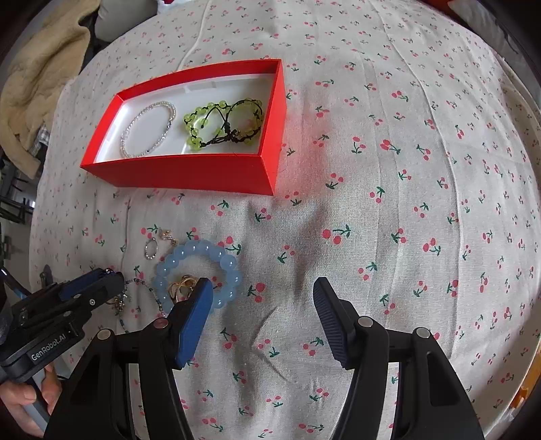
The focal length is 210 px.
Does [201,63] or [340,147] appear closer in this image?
[340,147]

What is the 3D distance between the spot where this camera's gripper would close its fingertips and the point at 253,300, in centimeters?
1.8

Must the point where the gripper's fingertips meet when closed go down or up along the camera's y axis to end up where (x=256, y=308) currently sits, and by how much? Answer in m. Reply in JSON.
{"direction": "down", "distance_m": 0.019}

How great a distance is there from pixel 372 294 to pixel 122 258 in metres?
0.216

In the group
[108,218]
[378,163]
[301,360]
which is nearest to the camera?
[301,360]

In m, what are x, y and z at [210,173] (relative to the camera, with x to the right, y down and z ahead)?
(-0.035, -0.036, 0.128)

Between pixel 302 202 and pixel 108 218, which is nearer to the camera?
pixel 302 202

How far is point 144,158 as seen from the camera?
0.116 m

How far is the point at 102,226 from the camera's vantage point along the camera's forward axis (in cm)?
17.8

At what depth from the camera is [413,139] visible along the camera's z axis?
0.135 meters

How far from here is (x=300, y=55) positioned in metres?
0.170

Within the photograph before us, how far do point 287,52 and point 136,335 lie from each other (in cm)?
27.8

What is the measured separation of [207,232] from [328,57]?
224 millimetres

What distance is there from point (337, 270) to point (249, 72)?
0.164 meters

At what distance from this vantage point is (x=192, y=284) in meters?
0.145

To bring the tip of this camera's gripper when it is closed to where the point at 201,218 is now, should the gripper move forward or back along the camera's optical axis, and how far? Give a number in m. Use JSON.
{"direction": "forward", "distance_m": 0.030}

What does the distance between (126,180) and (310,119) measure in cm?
17.7

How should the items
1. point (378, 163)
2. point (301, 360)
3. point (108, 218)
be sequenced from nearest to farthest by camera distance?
point (301, 360) < point (378, 163) < point (108, 218)

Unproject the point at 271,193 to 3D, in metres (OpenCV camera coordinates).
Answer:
(0.005, -0.025, 0.149)

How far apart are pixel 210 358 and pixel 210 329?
2.4 cm

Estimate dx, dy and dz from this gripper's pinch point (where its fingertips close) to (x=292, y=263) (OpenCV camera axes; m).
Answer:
(0.018, -0.013, 0.010)

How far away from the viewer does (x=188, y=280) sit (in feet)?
0.479

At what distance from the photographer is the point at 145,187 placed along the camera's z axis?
17.2 centimetres

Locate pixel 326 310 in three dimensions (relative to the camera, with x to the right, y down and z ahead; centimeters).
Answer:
(3.0, 3.9, 9.1)

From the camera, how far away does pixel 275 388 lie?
112 millimetres

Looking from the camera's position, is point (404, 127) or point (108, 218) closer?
point (404, 127)

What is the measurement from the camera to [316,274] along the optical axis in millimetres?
132
